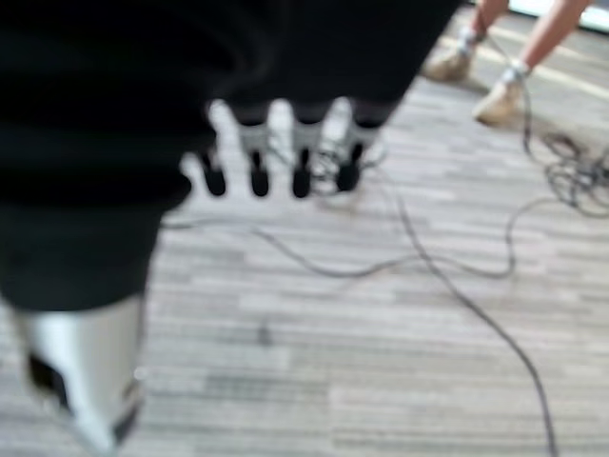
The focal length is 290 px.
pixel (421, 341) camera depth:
0.428 m
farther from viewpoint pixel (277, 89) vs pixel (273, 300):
Pixel (273, 300)
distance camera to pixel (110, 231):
0.074 m
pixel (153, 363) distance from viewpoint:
0.371 m
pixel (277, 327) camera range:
0.418 m
